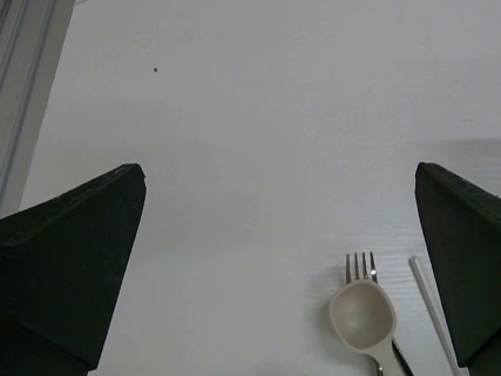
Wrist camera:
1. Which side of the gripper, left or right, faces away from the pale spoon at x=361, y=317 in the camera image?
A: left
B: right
A
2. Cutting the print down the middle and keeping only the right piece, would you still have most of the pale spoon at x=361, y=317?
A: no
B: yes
B
